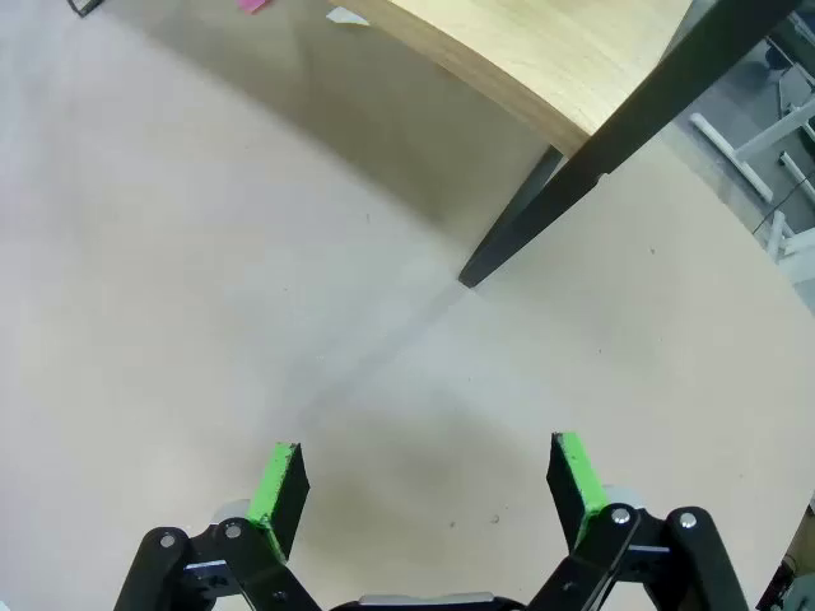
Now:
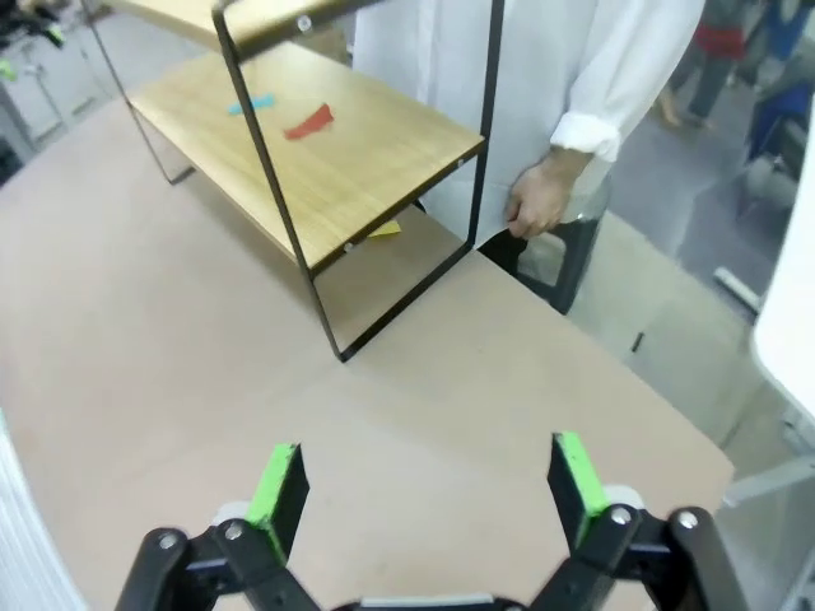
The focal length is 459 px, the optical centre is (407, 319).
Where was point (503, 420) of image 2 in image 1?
[690, 351]
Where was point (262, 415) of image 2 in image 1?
[348, 405]
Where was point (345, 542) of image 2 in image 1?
[525, 571]
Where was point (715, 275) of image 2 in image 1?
[691, 120]
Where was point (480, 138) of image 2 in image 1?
out of view
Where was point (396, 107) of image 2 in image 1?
out of view
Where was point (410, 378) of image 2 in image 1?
[576, 302]
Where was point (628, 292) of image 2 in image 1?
hidden
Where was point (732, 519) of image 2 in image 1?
hidden
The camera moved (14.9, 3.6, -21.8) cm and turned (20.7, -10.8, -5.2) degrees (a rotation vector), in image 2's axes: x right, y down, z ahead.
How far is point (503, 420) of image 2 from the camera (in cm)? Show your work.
Match in image 1: (690, 351)
Lens distortion: too large to triangulate
Estimated depth ≈ 43.2 cm
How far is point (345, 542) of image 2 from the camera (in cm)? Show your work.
Match in image 1: (525, 571)
Lens distortion: too large to triangulate
Estimated depth ≈ 37.8 cm
